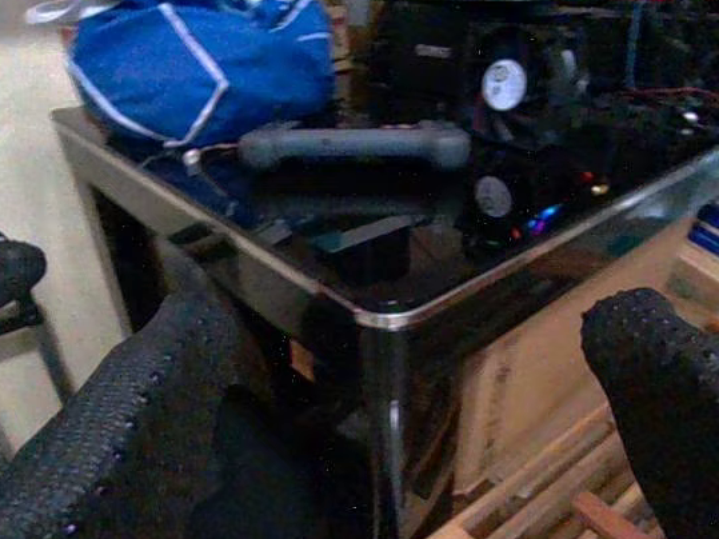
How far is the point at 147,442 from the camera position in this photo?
0.064 m

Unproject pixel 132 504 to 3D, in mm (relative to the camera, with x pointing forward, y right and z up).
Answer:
(61, -25, -26)

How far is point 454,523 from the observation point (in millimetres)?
412

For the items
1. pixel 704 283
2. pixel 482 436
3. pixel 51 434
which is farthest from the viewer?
pixel 704 283

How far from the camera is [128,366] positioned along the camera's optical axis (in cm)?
7.4

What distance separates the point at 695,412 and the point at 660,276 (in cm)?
65.0

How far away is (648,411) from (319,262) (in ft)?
0.880

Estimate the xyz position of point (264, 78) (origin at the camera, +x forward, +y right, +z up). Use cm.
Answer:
(55.1, -9.6, 19.4)

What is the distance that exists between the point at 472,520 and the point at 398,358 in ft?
0.644

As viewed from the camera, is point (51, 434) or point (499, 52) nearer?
point (51, 434)

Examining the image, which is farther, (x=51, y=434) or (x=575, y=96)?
(x=575, y=96)

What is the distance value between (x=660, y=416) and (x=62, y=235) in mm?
932

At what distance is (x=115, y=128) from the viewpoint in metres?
0.592

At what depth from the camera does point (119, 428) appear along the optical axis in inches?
2.44

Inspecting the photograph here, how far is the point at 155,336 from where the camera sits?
84mm

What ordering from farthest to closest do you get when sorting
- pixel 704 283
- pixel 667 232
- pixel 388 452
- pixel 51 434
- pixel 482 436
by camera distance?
pixel 704 283 → pixel 667 232 → pixel 482 436 → pixel 388 452 → pixel 51 434

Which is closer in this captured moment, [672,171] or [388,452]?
[388,452]

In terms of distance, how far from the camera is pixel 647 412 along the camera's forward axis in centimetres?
8.3

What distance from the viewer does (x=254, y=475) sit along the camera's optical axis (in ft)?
2.378

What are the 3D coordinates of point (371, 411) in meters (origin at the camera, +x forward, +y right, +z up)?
(0.328, 0.007, -0.086)

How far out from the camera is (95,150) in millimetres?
618

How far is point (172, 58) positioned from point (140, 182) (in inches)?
5.01

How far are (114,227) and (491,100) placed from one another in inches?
22.51
